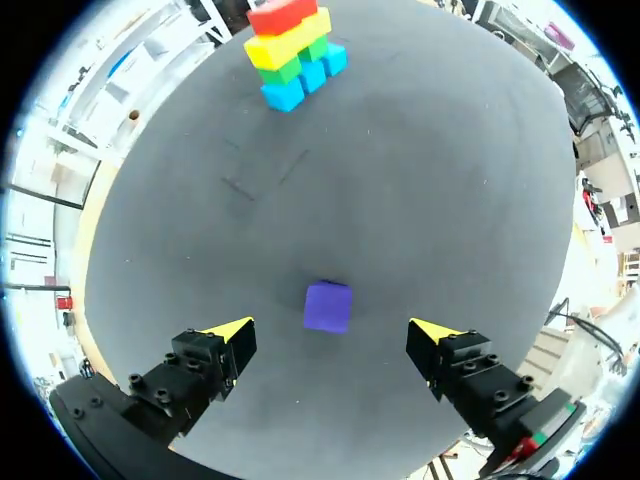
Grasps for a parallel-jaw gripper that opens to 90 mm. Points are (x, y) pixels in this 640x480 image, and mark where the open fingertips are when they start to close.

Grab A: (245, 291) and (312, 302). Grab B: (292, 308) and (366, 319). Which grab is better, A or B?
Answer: B

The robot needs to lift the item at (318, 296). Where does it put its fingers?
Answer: [[296, 300], [363, 306]]

